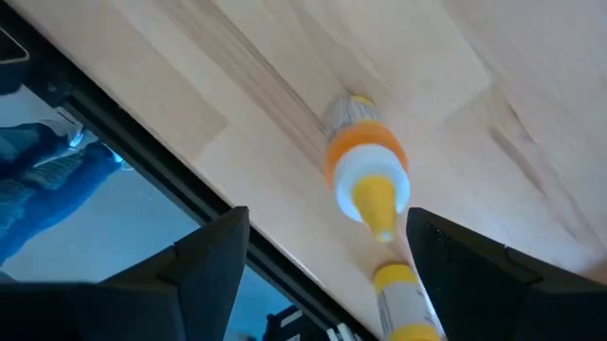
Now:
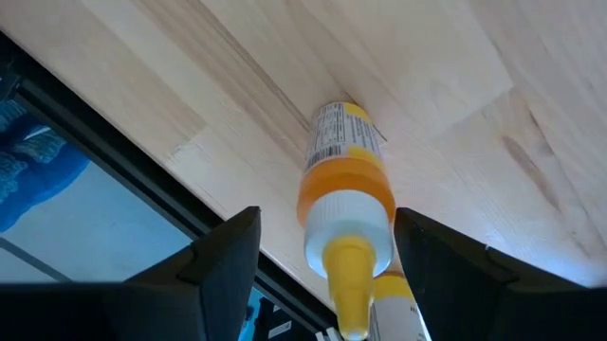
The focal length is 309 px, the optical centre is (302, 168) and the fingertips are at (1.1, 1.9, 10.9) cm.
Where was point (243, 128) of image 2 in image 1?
[262, 127]
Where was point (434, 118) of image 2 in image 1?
[429, 112]
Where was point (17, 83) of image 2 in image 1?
[68, 92]
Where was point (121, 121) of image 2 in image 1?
[155, 124]
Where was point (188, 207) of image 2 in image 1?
[211, 205]
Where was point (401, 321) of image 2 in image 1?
[408, 300]
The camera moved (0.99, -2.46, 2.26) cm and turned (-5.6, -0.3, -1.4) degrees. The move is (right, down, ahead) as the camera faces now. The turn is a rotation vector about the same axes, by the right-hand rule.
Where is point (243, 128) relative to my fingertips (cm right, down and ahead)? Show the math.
Same point in image 1: (262, 127)
Lens distortion: small
Corrected for the turn = (262, 127) rotated by (5.6, 0.3, 1.4) degrees = (264, 95)
Shift in y = 95 - 128 = -33 px
Pixels from centre = 95 - 168 = -73 px
Depth = (focal length * move down - pixels from centre * move ahead) / shift = (309 * (-2.46) - (-73) * 2.26) / (-33) = (-760.14 - (-164.98)) / (-33) = -595.16 / (-33) = 18.0 cm
Right of the camera = (x - centre x) * depth / focal length = (243 - 302) * 18.0 / 309 = -3.4 cm
Down from the camera = (y - centre y) * depth / focal length = (128 - 168) * 18.0 / 309 = -2.3 cm
Offset = (right, down, depth) - fingertips = (-3.4, -2.3, 18.0) - (1.1, 1.9, 10.9) = (-4.5, -4.2, 7.1) cm
Between the fingers? no
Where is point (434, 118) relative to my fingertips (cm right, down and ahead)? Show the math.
Same point in image 1: (429, 112)
Lens distortion: small
Corrected for the turn = (429, 112) rotated by (5.6, 0.3, 1.4) degrees = (436, 83)
Shift in y = 83 - 118 = -35 px
Pixels from centre = 83 - 168 = -85 px
Depth = (focal length * move down - pixels from centre * move ahead) / shift = (309 * (-2.46) - (-85) * 2.26) / (-35) = (-760.14 - (-192.1)) / (-35) = -568.04 / (-35) = 16.2 cm
Right of the camera = (x - centre x) * depth / focal length = (434 - 302) * 16.2 / 309 = 6.9 cm
Down from the camera = (y - centre y) * depth / focal length = (118 - 168) * 16.2 / 309 = -2.6 cm
Offset = (right, down, depth) - fingertips = (6.9, -2.6, 16.2) - (1.1, 1.9, 10.9) = (5.8, -4.5, 5.3) cm
Between the fingers? no
